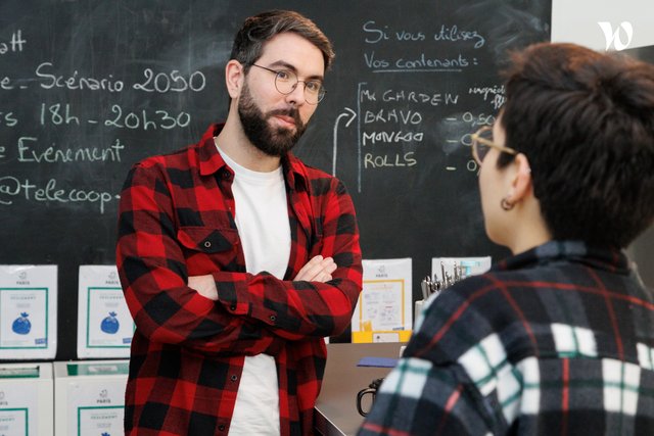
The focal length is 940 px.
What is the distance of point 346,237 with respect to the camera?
95.3 inches

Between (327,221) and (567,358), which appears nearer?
(567,358)

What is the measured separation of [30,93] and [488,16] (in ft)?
5.71

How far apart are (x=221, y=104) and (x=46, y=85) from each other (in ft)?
1.99

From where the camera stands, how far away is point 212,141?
2336mm

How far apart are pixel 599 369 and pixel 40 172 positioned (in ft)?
8.45

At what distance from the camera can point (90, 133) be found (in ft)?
10.8

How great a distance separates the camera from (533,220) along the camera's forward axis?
1.12m

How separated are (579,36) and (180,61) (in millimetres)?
1584

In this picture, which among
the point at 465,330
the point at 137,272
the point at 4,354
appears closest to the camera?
the point at 465,330

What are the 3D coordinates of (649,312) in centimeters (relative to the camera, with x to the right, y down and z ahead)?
(38, 11, 110)

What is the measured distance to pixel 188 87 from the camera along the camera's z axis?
336cm

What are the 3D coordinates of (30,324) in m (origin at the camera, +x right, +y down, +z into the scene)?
(-1.04, 0.37, 3.29)

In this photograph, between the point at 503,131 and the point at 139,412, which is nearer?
the point at 503,131

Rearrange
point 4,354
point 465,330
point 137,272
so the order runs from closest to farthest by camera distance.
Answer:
point 465,330, point 137,272, point 4,354

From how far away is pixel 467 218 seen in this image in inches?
143

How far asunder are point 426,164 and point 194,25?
102 cm

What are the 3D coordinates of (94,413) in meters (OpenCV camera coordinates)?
(-0.81, 0.68, 3.27)

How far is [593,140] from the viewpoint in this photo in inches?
41.4

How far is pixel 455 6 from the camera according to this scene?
359 cm

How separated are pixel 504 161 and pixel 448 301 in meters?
0.19

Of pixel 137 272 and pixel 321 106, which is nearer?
pixel 137 272

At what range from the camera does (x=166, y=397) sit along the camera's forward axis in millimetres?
2146
